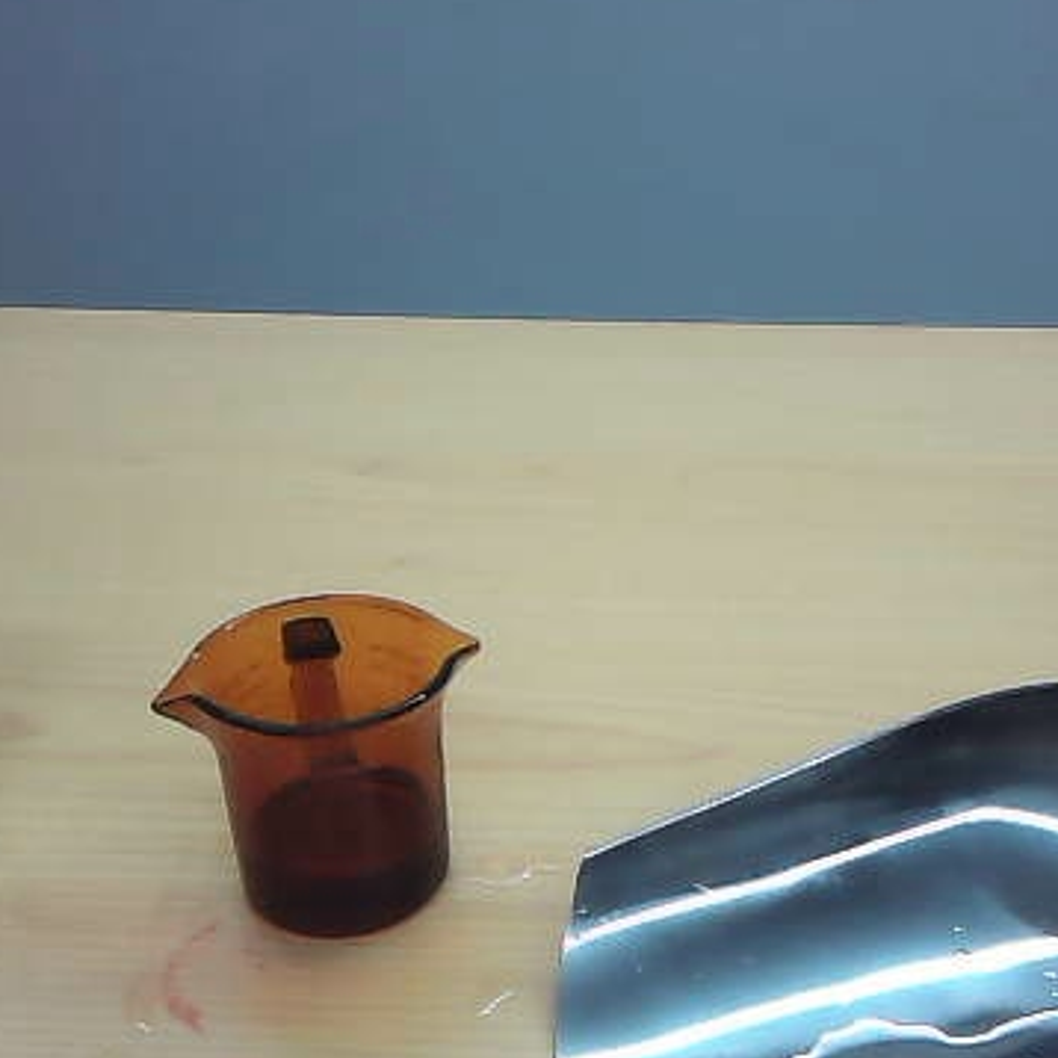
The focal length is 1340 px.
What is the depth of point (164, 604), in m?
0.45
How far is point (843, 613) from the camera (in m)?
0.44
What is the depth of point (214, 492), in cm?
52.0
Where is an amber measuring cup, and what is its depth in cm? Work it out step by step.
Pixel: (314, 693)
Endpoints: (281, 925), (325, 594)
Span in the image = √((325 - 281)² + (925 - 594)²) = 334 px
True span ≈ 7.8 cm
Distance from the camera = focal length × true span / span in the image = 1340 × 7.8 / 334 = 31.3 cm
